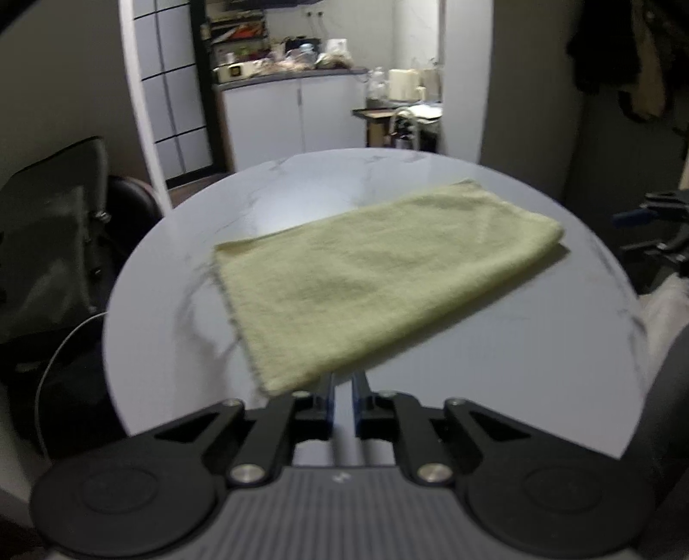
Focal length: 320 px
[INFO] nearer the camera, the surface at <532, 289> or the surface at <203, 135>: surface at <532, 289>
[INFO] direct distance the surface at <142, 67>–the surface at <481, 158> (m): 2.279
[INFO] pixel of the towel: <366, 276>
